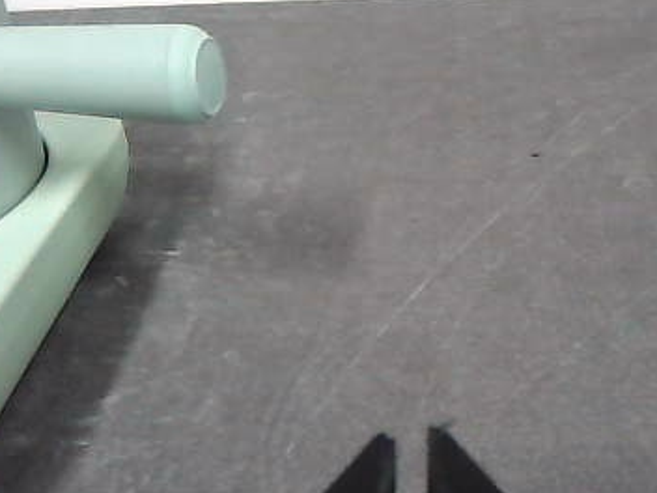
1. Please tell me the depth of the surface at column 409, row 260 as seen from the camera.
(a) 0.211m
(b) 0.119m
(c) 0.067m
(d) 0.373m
(d)
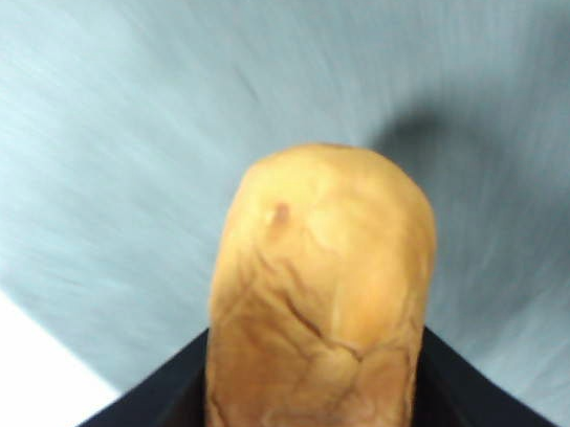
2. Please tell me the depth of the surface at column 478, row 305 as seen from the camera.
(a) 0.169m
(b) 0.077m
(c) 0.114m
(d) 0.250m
(a)
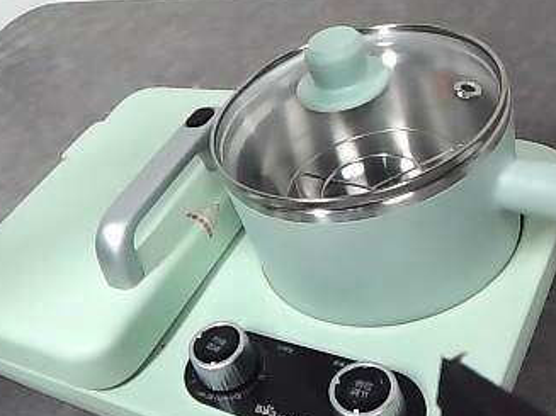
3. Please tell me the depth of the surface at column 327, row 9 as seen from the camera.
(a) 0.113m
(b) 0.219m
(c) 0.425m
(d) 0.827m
(d)
